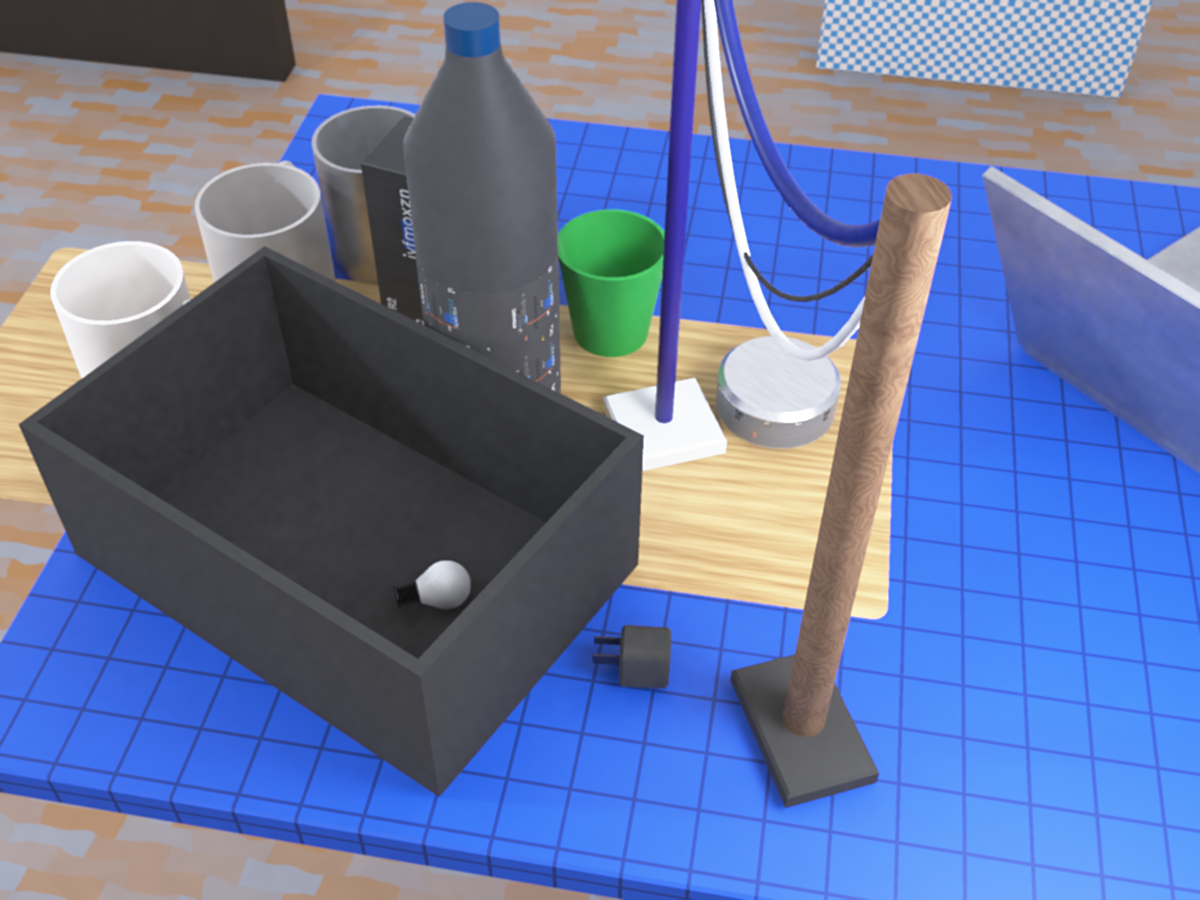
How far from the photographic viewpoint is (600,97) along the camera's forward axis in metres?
2.840

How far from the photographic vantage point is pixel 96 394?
31.88 inches

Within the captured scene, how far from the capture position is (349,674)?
28.18 inches

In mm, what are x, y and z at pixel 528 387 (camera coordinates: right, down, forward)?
(-42, -37, 801)

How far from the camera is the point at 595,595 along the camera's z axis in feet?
2.694

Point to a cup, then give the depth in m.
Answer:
(606, 301), 0.944 m

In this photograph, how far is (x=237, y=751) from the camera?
2.525ft

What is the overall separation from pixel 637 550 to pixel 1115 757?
0.996ft

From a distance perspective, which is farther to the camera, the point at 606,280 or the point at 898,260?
the point at 606,280

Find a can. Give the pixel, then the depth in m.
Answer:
(776, 394), 0.920 m

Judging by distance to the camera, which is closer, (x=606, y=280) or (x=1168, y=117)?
(x=606, y=280)

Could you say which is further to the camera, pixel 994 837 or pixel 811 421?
pixel 811 421

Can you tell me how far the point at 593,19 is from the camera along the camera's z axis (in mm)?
3058

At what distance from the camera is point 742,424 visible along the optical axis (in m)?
0.924

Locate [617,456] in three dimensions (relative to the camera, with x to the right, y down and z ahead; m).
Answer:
(0.010, 0.004, 0.764)

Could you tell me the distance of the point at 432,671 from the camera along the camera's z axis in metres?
0.672

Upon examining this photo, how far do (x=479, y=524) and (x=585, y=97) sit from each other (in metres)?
2.113

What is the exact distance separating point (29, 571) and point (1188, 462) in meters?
1.631

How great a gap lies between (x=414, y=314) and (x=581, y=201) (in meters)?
0.212
